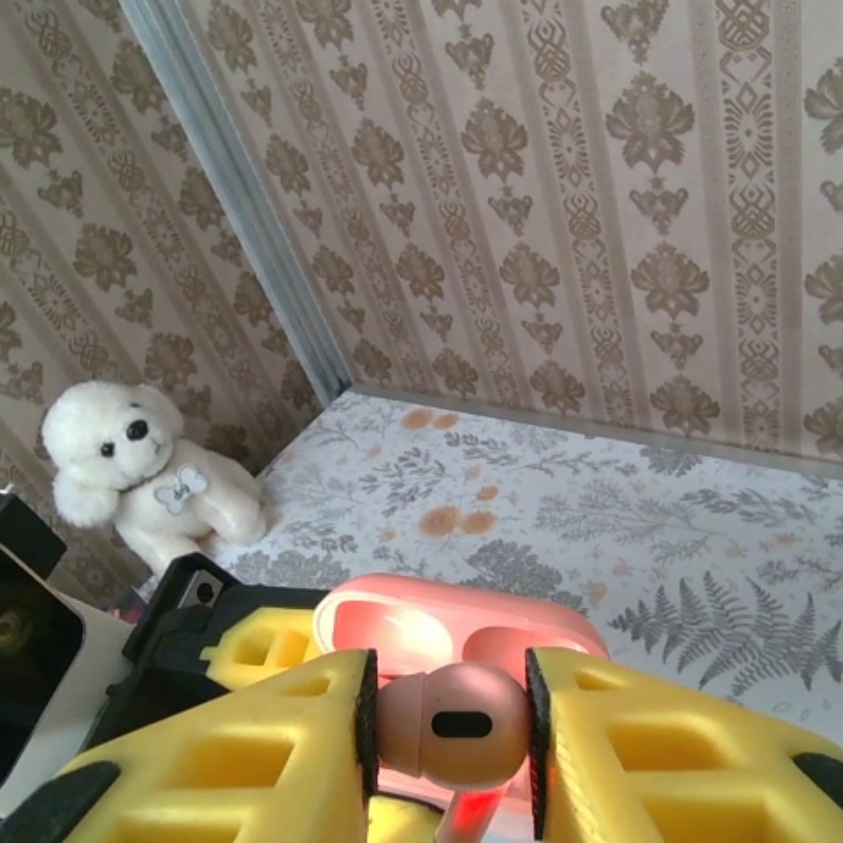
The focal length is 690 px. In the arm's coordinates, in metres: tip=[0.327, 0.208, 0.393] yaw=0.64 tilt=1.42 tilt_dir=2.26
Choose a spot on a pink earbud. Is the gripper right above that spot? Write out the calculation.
Pink earbud: at (457, 727)
Spot straight below the gripper: (452, 682)
Offset right in the picture ≈ 0.002 m
Offset up in the picture ≈ -0.009 m
Picture right, in the arm's axes = (cos(yaw), sin(yaw)) = (cos(0.64), sin(0.64)) = (0.802, 0.597)
Picture up, in the arm's axes = (-sin(yaw), cos(yaw)) = (-0.597, 0.802)
Move = offset right × picture right + offset up × picture up = 0.002 × (0.802, 0.597) + (-0.009) × (-0.597, 0.802) = (0.007, -0.006) m
New position = tip + move = (0.327, 0.208) + (0.007, -0.006) = (0.334, 0.202) m
Length of the move = √(0.007² + (-0.006)²) = 0.009 m
Lined up (within 0.02 m)? 0.009 < 0.02, so yes
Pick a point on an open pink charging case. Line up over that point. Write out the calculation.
Open pink charging case: at (406, 615)
Spot straight below the gripper: (452, 682)
Offset right in the picture ≈ -0.016 m
Offset up in the picture ≈ 0.036 m
Picture right, in the arm's axes = (cos(yaw), sin(yaw)) = (cos(0.64), sin(0.64)) = (0.802, 0.597)
Picture up, in the arm's axes = (-sin(yaw), cos(yaw)) = (-0.597, 0.802)
Move = offset right × picture right + offset up × picture up = -0.016 × (0.802, 0.597) + 0.036 × (-0.597, 0.802) = (-0.034, 0.019) m
New position = tip + move = (0.327, 0.208) + (-0.034, 0.019) = (0.293, 0.227) m
Length of the move = √((-0.034)² + 0.019²) = 0.039 m
Lined up to begin with (within 0.02 m)? 0.039 ≥ 0.02, so no
